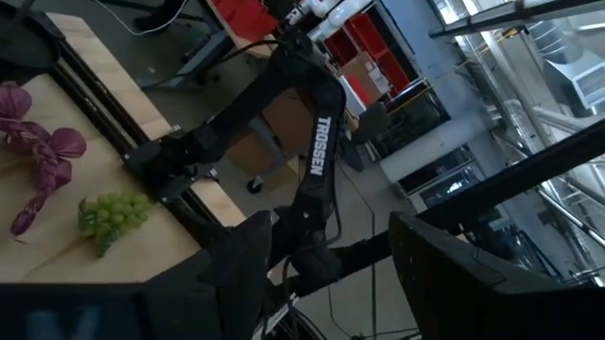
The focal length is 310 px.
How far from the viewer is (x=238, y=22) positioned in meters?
1.83

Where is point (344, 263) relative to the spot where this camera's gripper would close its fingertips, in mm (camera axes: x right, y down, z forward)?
(68, 155, 481)

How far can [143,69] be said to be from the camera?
88.58 inches

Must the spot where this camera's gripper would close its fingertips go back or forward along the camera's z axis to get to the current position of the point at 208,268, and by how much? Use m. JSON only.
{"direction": "back", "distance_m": 0.046}

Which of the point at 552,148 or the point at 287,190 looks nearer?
the point at 552,148

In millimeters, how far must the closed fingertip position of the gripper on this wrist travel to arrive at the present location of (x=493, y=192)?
455

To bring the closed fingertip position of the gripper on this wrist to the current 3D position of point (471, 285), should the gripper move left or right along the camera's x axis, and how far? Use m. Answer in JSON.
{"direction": "right", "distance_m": 0.025}

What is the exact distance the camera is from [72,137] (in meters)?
0.46

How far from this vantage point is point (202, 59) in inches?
90.78

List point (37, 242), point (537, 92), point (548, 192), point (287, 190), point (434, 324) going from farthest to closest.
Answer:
point (548, 192)
point (537, 92)
point (287, 190)
point (37, 242)
point (434, 324)

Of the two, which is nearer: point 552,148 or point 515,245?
point 552,148

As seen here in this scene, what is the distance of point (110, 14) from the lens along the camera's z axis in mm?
2266

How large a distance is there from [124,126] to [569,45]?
427.7 centimetres

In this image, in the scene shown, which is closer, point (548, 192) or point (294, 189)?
point (294, 189)

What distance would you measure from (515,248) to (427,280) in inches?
228.80

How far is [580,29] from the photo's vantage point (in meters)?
3.13

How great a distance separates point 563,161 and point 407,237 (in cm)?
48.7

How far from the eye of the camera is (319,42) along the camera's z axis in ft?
6.92

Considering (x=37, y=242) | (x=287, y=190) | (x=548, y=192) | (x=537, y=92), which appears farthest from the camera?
(x=548, y=192)

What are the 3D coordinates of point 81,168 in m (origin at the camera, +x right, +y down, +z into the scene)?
(-0.383, -0.007, 0.522)

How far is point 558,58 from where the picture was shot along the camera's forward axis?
10.748ft

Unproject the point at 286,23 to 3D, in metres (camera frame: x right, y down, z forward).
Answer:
(-0.122, -1.055, 2.144)

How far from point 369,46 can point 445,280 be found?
15.228 feet

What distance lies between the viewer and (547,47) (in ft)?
10.80

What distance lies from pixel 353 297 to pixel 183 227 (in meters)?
2.73

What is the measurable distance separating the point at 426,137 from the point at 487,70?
1.29 m

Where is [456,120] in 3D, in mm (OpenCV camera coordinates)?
(2494, -863, 5001)
